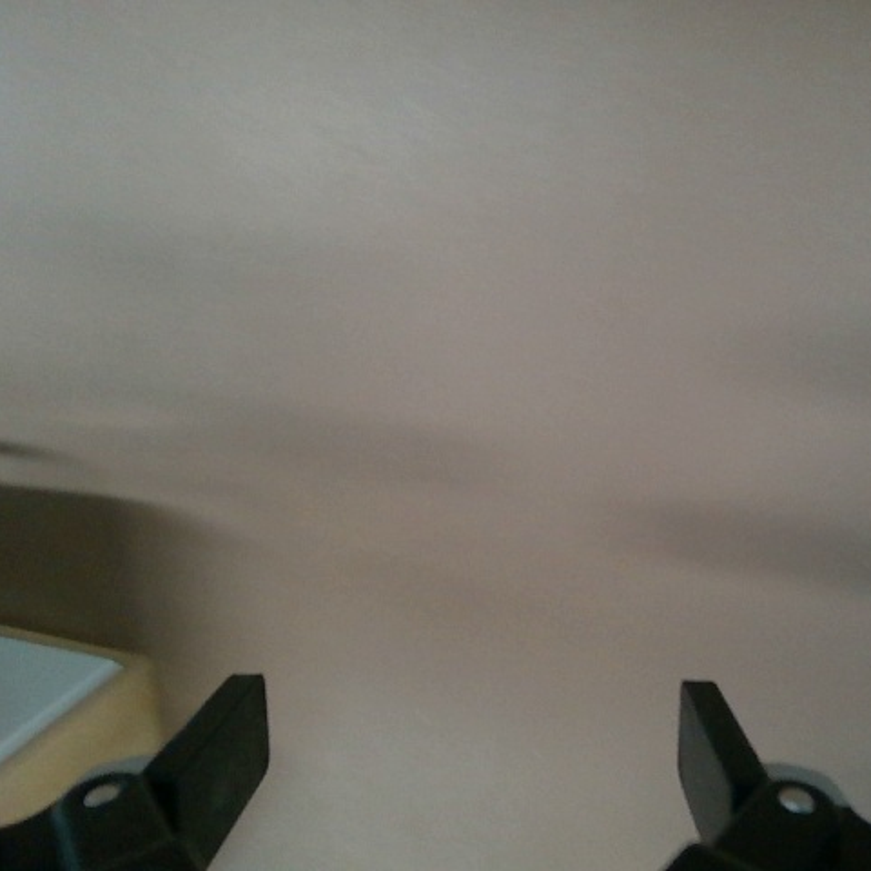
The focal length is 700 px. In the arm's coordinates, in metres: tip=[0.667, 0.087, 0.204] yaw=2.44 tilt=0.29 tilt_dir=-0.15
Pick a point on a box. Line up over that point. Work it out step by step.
Box: at (15, 701)
Going straight down, the gripper lands at: (600, 449)
Gap right in the picture ≈ -0.348 m
Gap up in the picture ≈ -0.164 m
Picture right, in the arm's axes = (cos(yaw), sin(yaw)) = (cos(2.44), sin(2.44)) = (-0.764, 0.645)
Picture up, in the arm's axes = (-sin(yaw), cos(yaw)) = (-0.645, -0.764)
Move = gap right × picture right + gap up × picture up = -0.348 × (-0.764, 0.645) + (-0.164) × (-0.645, -0.764) = (0.372, -0.099) m
Goal = tip + move = (0.667, 0.087) + (0.372, -0.099) = (1.039, -0.012) m
Length of the move = √(0.372² + (-0.099)²) = 0.385 m
Lined up already (within 0.02 m)? 0.385 ≥ 0.02, so no
